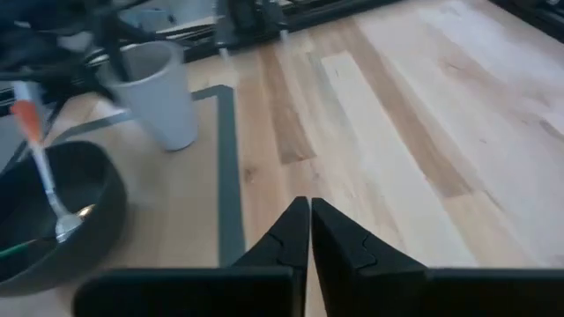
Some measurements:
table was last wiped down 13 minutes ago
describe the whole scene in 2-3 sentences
A light wood plank surface fills most of the view, with its right side mostly clear. On the left are a dark bowl with an orange-handled utensil in it and a white cup, near a grey-edged rectangular area. Black gripper parts show at the bottom, and dark equipment runs along the top edge.

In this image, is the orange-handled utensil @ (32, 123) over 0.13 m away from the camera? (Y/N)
Y

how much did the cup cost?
Can't tell from the photo.

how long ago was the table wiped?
13 minutes ago

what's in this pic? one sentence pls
A wooden tabletop seen over a black gripper, with a white cup and a dark bowl holding a utensil on the left.

